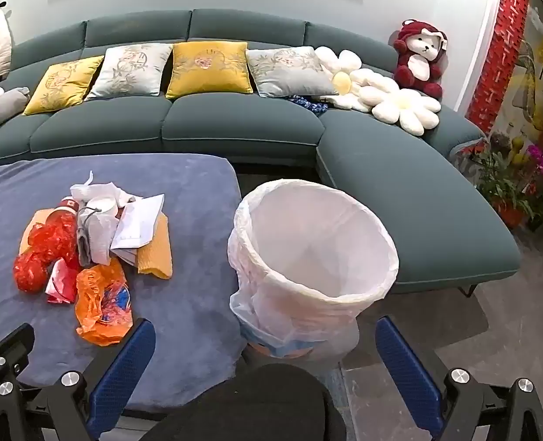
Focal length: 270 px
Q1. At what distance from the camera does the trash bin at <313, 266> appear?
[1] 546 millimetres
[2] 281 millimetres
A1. 1

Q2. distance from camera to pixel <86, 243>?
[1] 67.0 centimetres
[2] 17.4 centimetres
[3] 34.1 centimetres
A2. 3

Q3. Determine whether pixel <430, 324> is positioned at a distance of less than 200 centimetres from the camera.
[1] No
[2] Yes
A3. 2

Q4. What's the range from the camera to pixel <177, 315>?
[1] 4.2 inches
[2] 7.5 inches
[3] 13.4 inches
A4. 3

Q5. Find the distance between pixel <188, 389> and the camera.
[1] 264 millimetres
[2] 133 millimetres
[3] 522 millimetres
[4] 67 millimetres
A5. 1

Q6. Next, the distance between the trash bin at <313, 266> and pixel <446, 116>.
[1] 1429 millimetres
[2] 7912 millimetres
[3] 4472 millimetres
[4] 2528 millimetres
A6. 1

